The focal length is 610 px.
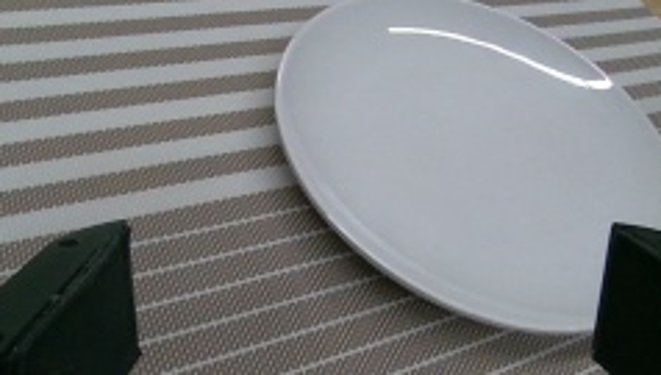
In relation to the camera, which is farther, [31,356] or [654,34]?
[654,34]

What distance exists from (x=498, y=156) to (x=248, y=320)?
6.05 inches

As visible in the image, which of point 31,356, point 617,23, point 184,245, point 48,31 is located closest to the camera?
point 31,356

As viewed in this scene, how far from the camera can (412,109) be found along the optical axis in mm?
301

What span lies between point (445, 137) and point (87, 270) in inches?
9.39

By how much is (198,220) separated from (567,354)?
0.512 ft

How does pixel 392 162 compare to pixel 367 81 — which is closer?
pixel 392 162

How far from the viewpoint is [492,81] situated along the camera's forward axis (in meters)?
0.33

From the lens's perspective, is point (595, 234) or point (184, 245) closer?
point (184, 245)

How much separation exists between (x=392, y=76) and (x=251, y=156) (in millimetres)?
92

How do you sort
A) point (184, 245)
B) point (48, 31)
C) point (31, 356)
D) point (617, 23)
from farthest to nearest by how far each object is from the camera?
point (617, 23), point (48, 31), point (184, 245), point (31, 356)

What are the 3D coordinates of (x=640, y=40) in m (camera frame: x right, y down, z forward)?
(0.206, -0.098, 0.412)

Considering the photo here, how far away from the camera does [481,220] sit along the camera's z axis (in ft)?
0.88

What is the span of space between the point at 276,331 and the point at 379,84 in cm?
14.3

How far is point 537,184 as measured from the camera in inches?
11.52

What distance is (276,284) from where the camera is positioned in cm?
22.4

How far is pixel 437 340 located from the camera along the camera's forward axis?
0.748 ft

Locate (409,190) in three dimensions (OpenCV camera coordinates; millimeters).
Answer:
(35, 2, 267)

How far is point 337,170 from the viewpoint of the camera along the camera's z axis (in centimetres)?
25.9

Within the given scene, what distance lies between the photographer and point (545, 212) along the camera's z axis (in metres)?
0.28

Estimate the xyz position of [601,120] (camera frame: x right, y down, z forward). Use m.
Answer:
(0.144, -0.035, 0.327)

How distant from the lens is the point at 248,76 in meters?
0.29

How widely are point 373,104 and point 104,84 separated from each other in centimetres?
12.4
